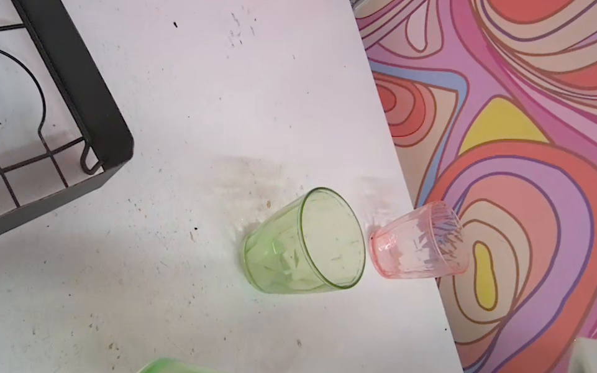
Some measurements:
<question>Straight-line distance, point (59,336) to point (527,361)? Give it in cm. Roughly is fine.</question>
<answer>Just about 62 cm.</answer>
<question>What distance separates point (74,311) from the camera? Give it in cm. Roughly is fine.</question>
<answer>27 cm or so.</answer>
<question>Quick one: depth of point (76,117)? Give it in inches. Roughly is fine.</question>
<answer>That's 11 in.</answer>
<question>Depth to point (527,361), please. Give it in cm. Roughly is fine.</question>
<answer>64 cm, roughly.</answer>
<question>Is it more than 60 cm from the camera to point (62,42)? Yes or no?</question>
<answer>no</answer>
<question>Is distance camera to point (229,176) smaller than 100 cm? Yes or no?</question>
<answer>yes</answer>
